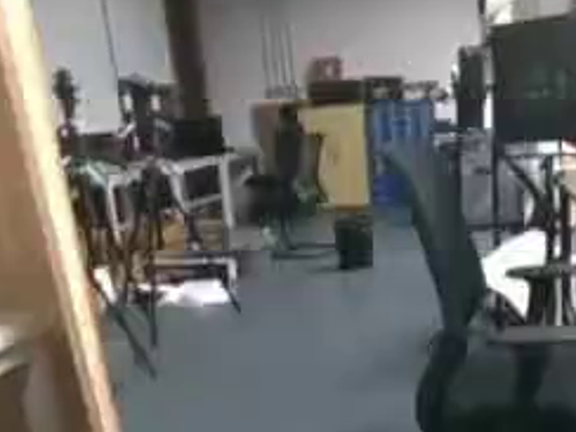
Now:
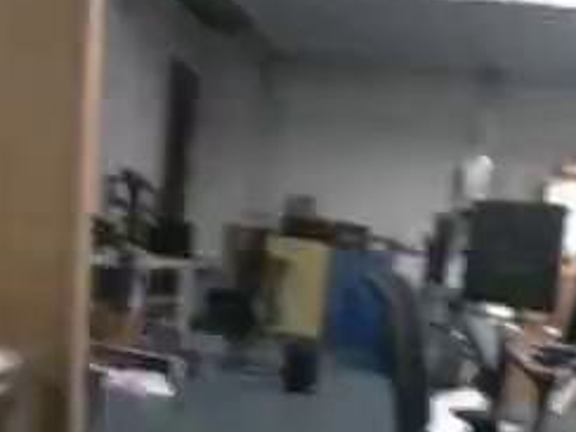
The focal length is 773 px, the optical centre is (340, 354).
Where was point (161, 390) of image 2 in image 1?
[216, 298]
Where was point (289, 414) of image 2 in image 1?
[347, 295]
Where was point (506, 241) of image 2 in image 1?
[542, 64]
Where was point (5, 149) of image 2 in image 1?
out of view
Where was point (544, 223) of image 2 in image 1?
out of view
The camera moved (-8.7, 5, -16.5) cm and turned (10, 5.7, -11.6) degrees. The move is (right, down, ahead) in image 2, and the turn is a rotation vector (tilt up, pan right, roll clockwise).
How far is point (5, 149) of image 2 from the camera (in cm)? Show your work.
Match in image 1: out of view, so can't triangulate
Depth ≈ 159.6 cm
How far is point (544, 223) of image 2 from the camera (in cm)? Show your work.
Match in image 1: out of view, so can't triangulate
Depth ≈ 238.0 cm
